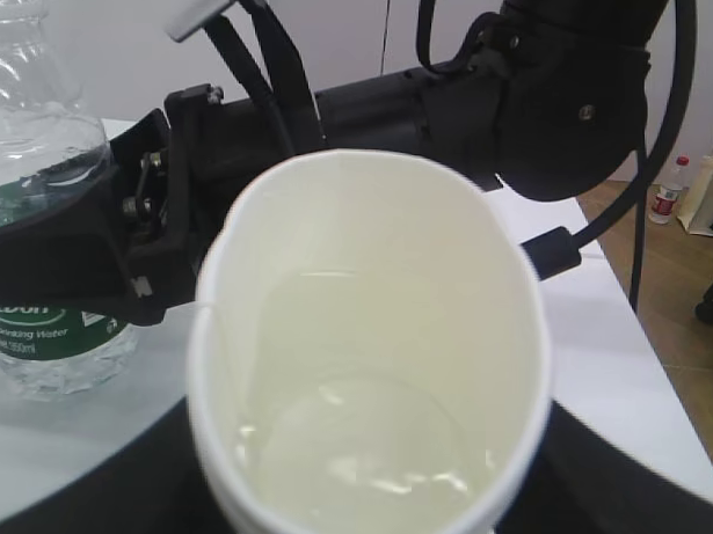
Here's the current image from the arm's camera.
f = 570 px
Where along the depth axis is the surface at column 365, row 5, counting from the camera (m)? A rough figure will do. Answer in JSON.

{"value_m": 1.85}

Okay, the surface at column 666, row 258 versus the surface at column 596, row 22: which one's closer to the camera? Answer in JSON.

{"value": "surface at column 596, row 22"}

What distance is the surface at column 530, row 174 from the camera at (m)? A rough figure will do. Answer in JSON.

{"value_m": 0.22}

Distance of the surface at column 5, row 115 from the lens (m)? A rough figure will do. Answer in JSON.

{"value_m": 0.19}

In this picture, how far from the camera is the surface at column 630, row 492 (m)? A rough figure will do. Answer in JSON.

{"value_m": 0.07}

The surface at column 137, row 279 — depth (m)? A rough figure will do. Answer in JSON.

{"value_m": 0.19}

